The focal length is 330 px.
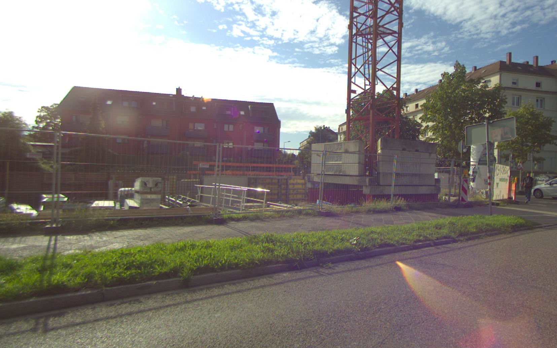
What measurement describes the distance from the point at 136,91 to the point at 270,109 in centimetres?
2332

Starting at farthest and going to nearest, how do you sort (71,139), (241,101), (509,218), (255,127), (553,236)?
(241,101)
(255,127)
(71,139)
(509,218)
(553,236)

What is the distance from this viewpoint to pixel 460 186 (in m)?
14.3

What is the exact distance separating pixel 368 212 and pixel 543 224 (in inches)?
204

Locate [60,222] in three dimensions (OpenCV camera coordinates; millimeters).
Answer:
(-4556, 968, 7273)

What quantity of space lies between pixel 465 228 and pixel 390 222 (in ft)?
6.27

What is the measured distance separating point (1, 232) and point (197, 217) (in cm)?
388

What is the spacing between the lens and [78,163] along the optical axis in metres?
38.6

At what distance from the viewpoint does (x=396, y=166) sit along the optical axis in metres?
15.1

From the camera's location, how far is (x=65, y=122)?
167 ft

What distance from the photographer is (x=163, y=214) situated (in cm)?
855

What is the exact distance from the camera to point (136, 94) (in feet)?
178

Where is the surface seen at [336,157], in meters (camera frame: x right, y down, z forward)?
(2.86, -0.77, 16.15)

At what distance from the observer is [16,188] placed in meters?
34.8

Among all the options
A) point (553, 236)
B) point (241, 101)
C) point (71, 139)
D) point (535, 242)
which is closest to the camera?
point (535, 242)

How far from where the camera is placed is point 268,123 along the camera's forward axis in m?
59.9

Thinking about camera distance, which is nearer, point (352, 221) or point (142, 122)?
point (352, 221)

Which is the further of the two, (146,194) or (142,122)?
(142,122)

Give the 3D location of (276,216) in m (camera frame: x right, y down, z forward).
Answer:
(-0.04, 1.20, 9.74)

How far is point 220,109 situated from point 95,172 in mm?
24960

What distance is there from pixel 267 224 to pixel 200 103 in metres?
55.0

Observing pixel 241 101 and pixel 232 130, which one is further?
pixel 241 101

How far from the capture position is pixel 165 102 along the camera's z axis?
55313 millimetres
